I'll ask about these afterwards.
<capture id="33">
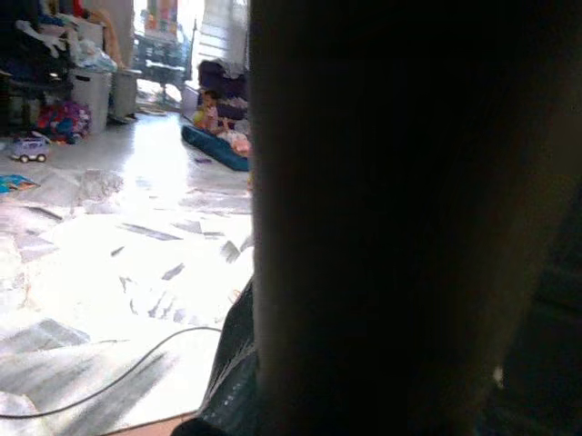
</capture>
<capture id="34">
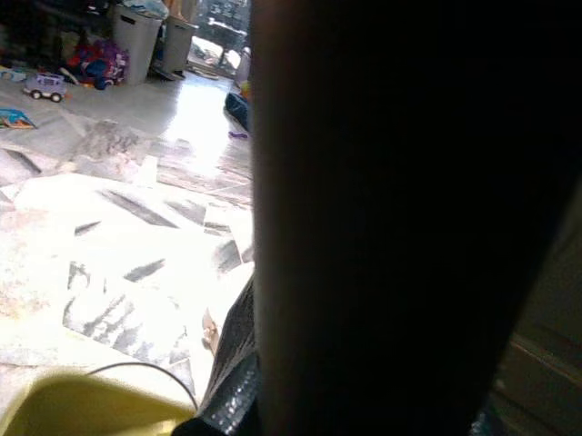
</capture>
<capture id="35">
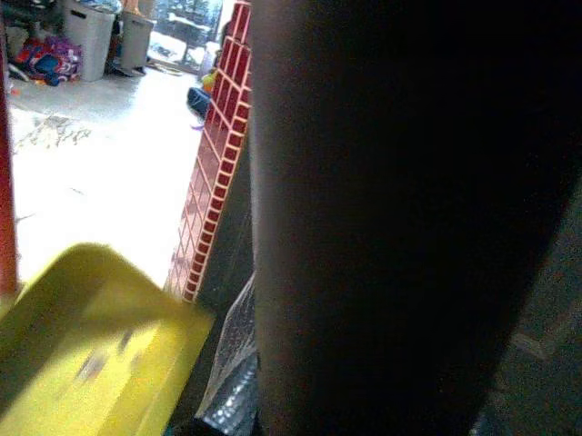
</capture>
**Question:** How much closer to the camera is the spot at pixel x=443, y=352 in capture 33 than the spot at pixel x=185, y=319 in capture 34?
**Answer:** 101.3 centimetres.

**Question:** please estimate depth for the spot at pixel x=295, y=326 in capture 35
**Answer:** ~6.9 centimetres.

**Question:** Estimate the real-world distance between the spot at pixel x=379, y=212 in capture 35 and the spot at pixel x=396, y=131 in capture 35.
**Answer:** ~1.4 centimetres.

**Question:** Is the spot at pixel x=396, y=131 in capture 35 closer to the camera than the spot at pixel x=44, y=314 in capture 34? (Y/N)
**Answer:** Y.

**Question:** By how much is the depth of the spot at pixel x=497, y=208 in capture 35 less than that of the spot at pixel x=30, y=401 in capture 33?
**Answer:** 86.0 centimetres.

